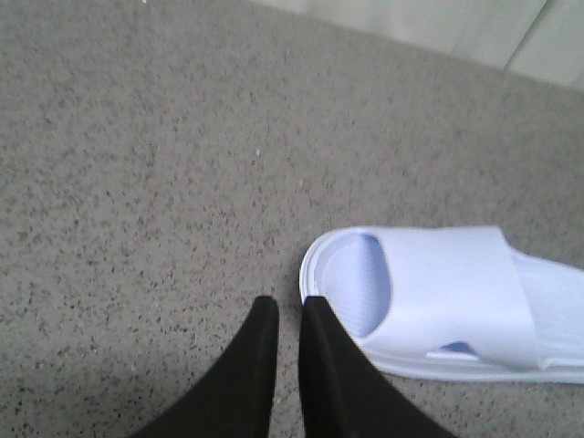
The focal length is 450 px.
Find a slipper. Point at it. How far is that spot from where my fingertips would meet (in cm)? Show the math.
Where the fingertips would meet: at (291, 328), depth ≈ 11.6 cm
Slipper: at (444, 303), depth ≈ 25.0 cm
Ahead = object depth - fingertip depth = 25.0 - 11.6 = 13.4 cm
Right of the fingertips ≈ 8.5 cm
Down from the fingertips ≈ 2.4 cm
Distance = √(ahead² + right² + down²) = √(13.4² + 8.5² + 2.4²) = 16.0 cm
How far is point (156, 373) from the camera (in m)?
0.235
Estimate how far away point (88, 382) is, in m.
0.224
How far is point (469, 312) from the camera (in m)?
0.247
